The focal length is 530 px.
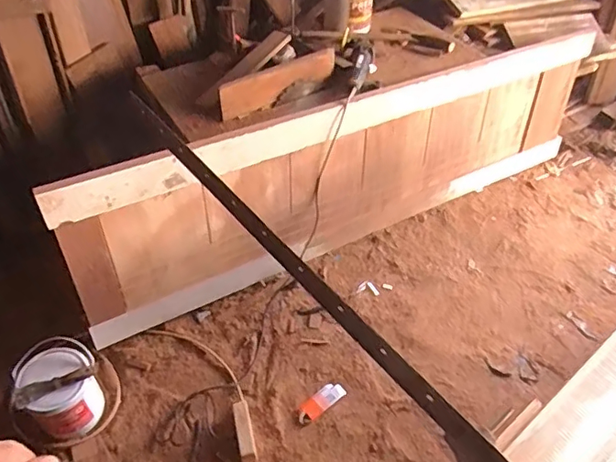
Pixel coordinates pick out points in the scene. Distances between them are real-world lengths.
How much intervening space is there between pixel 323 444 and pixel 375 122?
1.003 metres

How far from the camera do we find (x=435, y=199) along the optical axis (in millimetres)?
2166

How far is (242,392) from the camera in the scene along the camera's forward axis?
154.6 centimetres

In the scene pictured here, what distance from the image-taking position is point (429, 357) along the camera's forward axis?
1674 millimetres

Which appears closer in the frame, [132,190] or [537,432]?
[537,432]

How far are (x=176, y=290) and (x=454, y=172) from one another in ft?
3.899

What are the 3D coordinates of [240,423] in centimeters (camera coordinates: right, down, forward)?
(-19.0, 54.2, 148.9)

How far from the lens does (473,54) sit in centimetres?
189.6

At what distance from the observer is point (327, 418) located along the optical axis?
1.501 m

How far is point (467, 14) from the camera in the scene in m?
2.160

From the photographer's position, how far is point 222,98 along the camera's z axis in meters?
1.583

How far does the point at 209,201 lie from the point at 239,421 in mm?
632

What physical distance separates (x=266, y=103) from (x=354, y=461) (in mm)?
1090

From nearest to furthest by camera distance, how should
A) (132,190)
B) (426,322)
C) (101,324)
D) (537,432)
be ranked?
(537,432) → (132,190) → (101,324) → (426,322)

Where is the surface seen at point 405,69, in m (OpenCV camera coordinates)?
(0.349, -0.578, 1.885)

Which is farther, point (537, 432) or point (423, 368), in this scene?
point (423, 368)

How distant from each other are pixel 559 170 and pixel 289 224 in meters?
1.468

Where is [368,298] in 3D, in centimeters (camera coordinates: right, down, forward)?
(20.7, 22.8, 178.8)

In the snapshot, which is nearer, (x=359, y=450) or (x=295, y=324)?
(x=359, y=450)

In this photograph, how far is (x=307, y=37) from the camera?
1968 millimetres

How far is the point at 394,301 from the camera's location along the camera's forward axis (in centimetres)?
180.8

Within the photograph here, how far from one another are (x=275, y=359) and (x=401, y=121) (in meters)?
0.896

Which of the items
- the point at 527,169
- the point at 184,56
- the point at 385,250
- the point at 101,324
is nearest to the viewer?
the point at 101,324
